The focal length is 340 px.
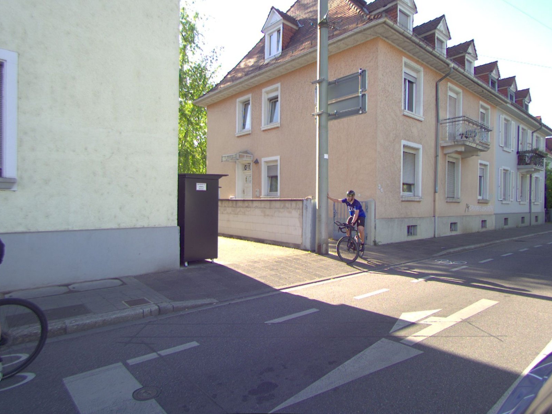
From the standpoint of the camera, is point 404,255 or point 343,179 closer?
point 404,255

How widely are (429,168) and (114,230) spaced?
42.8ft

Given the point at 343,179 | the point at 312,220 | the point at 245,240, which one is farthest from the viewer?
the point at 343,179

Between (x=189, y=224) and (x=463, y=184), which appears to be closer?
(x=189, y=224)

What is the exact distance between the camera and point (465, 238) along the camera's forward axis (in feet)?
47.5

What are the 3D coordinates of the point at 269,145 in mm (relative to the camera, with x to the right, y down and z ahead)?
(-302, -2865, 16480)

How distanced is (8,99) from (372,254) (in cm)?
896

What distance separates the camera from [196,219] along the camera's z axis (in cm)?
742

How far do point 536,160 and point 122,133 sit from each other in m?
26.6

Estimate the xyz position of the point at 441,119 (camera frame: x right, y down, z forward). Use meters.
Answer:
(7.28, -3.70, 15.39)

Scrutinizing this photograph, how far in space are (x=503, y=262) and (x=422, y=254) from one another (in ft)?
6.69

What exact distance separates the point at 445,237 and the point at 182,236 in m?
12.0

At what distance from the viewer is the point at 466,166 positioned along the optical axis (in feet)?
57.8

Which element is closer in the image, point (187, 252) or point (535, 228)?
point (187, 252)

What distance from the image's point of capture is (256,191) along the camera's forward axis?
1731 cm

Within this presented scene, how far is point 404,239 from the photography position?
527 inches

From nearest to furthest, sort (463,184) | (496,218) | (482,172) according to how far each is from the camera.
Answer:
(463,184) < (482,172) < (496,218)

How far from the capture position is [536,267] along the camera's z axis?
869 cm

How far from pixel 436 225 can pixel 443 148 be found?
3425 mm

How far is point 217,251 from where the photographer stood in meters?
9.40

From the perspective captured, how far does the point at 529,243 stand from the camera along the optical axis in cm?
1427

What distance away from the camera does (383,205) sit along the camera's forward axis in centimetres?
1250

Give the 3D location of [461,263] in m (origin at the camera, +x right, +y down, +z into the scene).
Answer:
(4.82, 1.41, 9.16)
